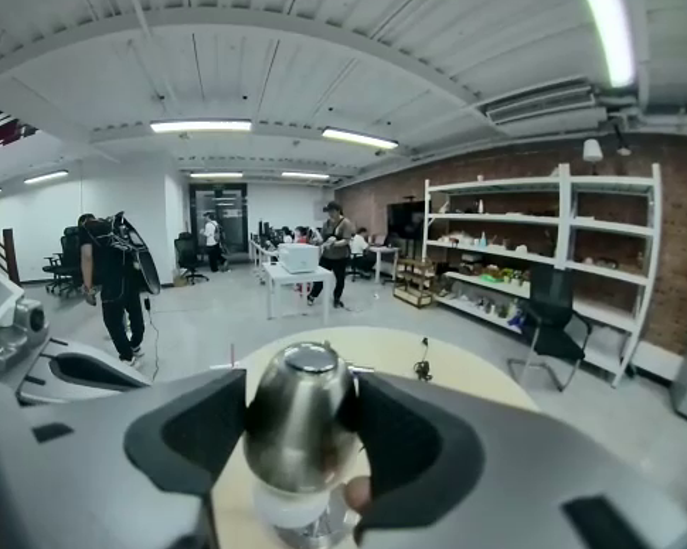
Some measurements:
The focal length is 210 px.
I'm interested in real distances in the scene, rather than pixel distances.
| spatial distance the spot at pixel <252, 178> to the spot at pixel <298, 287> | 315 cm |
| range the spot at pixel <250, 112> to the spot at pixel <234, 162> | 212 cm |
| the spot at pixel <189, 146> distance to camera | 293 cm |
| the spot at pixel <255, 99> observed depth | 201 cm |
| sensor-to-spot at pixel <234, 162> distance | 401 cm |
| the spot at pixel <298, 287> distance to camera | 388 cm |
| the spot at pixel <250, 112> z-depth | 228 cm |
